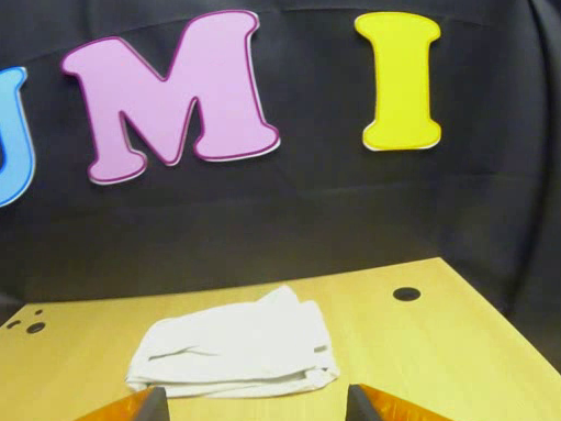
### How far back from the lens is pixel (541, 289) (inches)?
Approximately 26.3 inches.

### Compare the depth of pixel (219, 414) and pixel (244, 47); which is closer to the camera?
Pixel (219, 414).

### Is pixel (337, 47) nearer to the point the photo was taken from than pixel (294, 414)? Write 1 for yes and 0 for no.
0

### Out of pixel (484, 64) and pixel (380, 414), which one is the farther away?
Pixel (484, 64).

